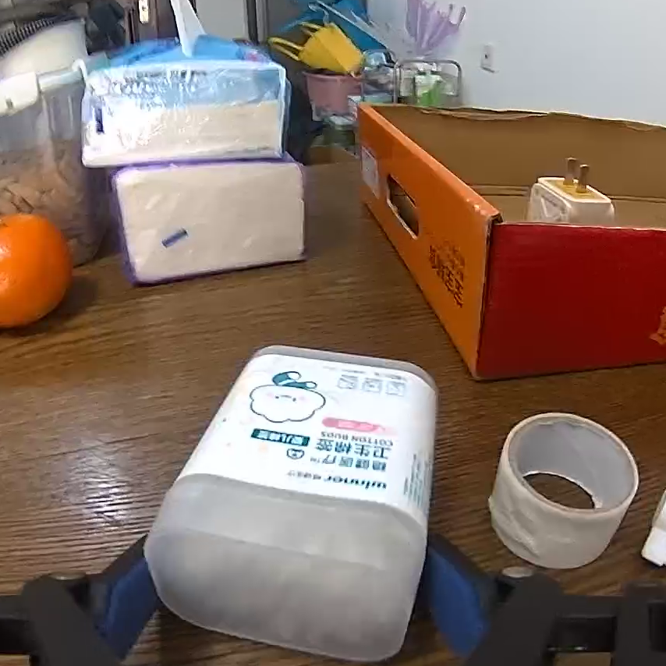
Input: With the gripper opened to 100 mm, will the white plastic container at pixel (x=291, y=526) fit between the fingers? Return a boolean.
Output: True
